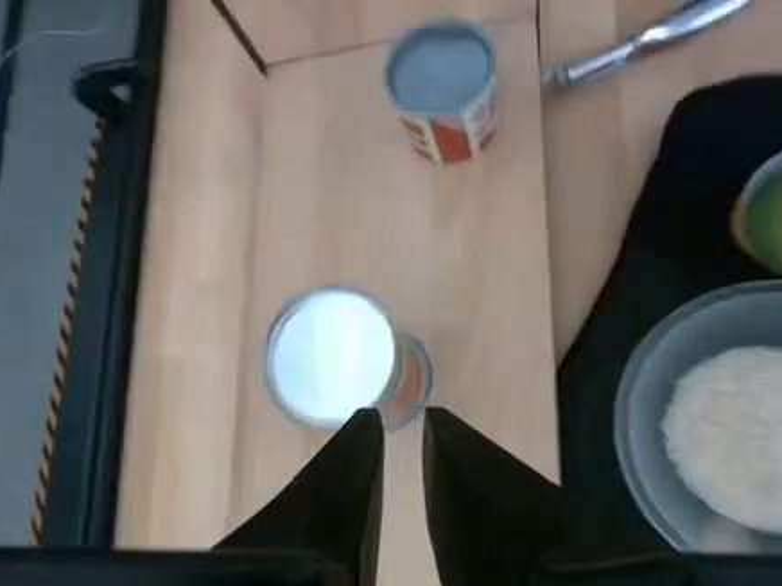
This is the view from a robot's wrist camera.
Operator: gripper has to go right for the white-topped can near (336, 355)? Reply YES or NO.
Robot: NO
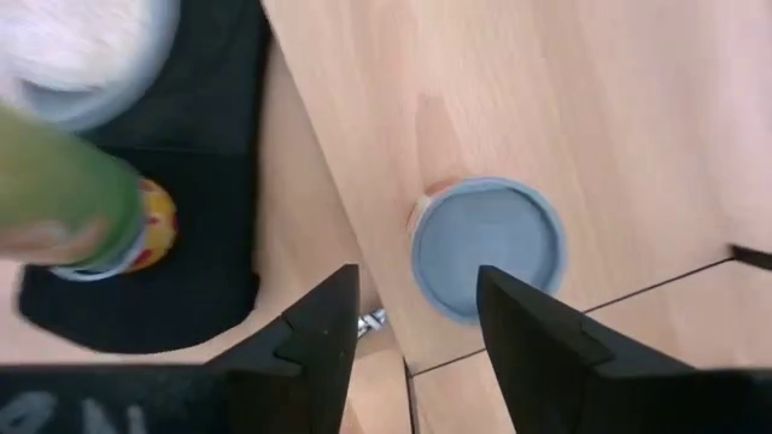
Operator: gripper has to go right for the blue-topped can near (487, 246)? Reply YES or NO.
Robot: YES
